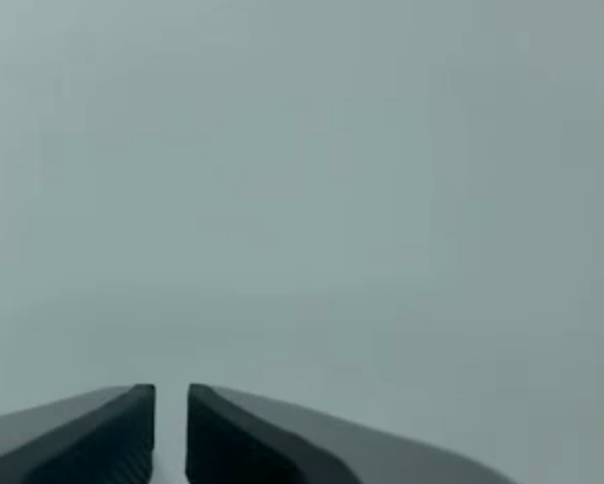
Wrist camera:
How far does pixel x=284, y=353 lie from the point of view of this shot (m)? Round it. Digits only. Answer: 0.24
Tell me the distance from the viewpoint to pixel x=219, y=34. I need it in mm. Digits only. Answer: 296
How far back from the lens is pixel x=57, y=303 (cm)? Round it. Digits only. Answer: 20
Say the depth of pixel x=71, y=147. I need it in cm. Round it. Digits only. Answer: 23
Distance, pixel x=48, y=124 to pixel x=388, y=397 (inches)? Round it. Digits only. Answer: 16
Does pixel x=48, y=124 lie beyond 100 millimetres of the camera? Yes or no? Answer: yes
